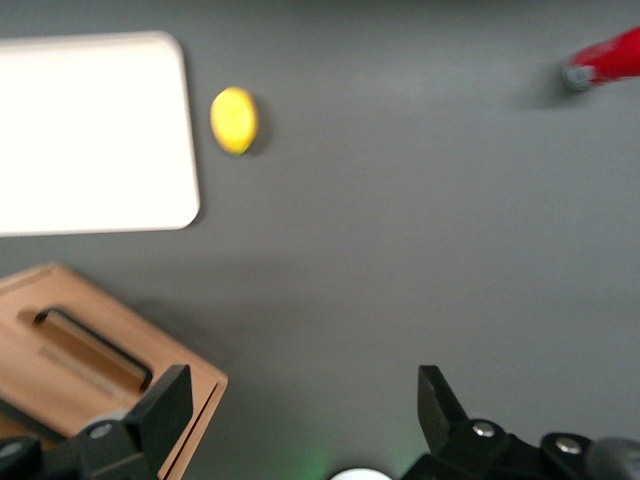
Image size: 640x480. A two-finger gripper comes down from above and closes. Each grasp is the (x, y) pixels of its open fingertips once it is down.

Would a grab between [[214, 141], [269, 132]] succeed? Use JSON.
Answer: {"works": true}

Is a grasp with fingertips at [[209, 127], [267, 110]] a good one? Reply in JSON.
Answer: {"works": true}

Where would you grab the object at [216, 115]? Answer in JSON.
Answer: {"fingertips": [[207, 122], [269, 116]]}

